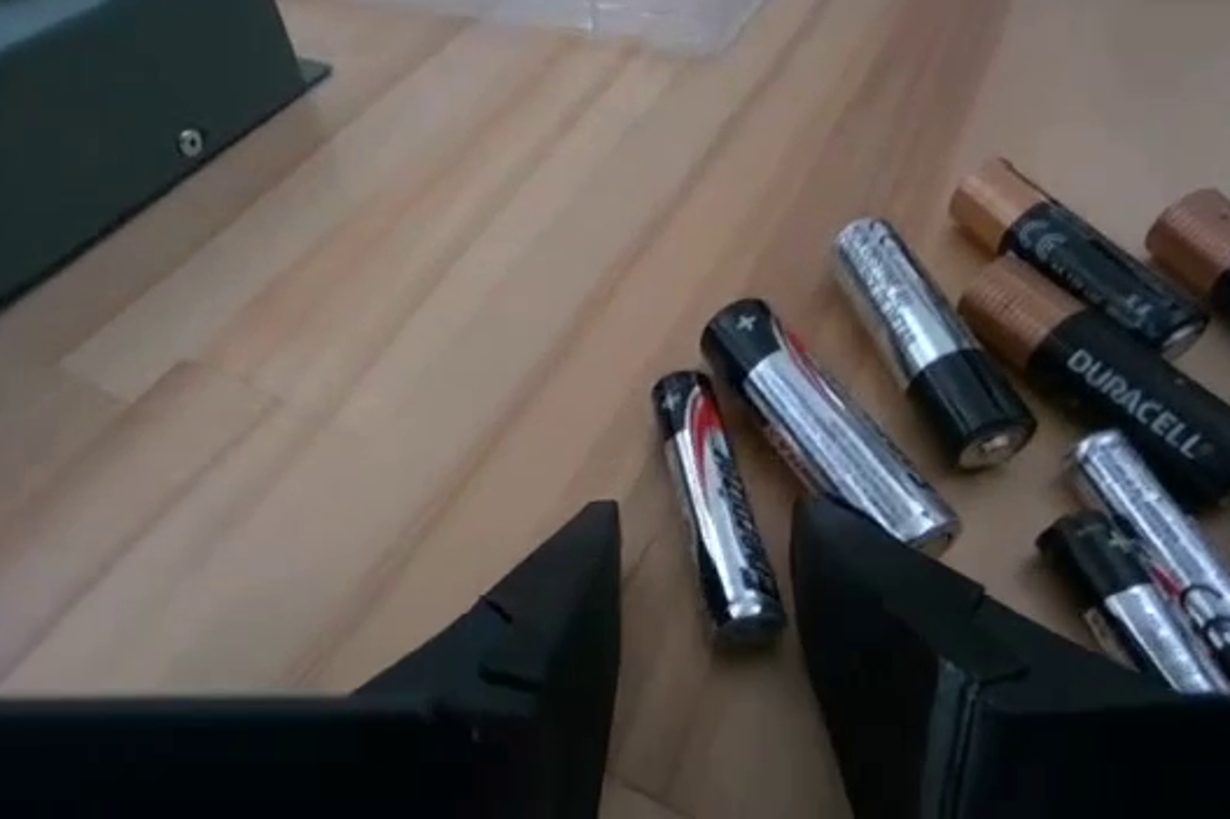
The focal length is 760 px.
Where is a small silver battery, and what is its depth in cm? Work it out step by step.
Location: (846, 460)
Opposite edges: (792, 465), (856, 406)
Apparent size = sqrt((856 - 792)^2 + (465 - 406)^2) = 87 px
Physical size ≈ 1.3 cm
Distance = focal length * physical size / apparent size = 760 * 1.3 / 87 = 11.4 cm
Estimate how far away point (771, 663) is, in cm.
9.7
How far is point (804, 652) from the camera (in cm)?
9.8
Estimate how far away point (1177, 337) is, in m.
0.12
